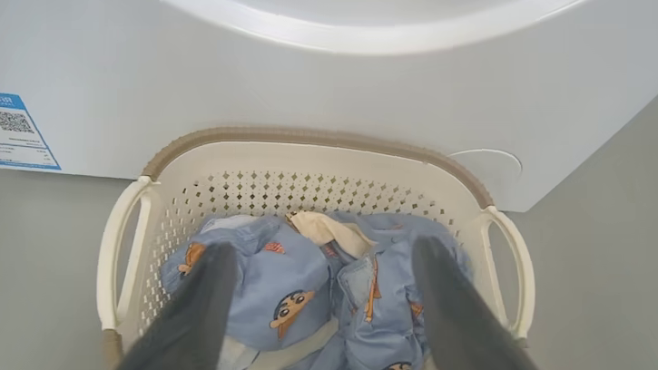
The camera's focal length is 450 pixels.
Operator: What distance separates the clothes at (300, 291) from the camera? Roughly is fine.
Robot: 369 mm.
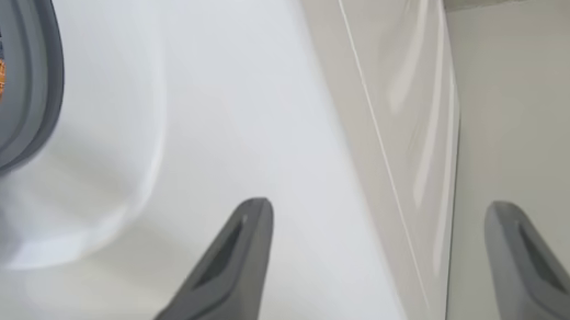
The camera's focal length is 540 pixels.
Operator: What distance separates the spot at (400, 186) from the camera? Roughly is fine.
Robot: 359 mm.
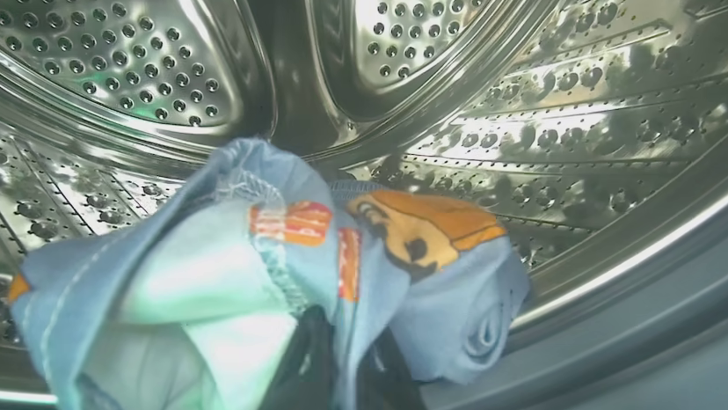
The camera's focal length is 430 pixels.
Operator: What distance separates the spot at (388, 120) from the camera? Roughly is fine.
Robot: 368 mm.
